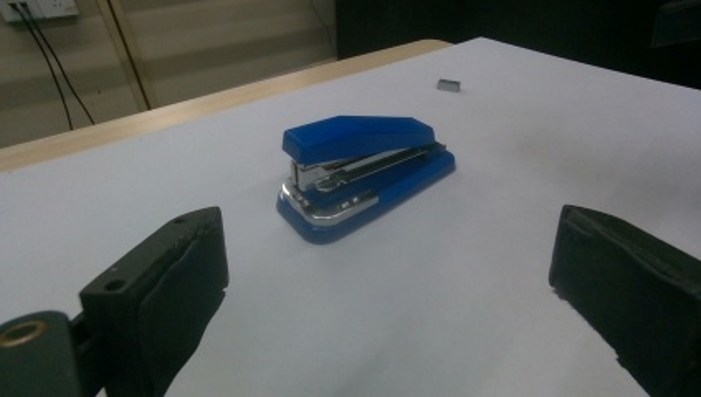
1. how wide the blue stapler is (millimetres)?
69 mm
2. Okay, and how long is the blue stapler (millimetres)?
115 mm
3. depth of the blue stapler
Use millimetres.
239 mm
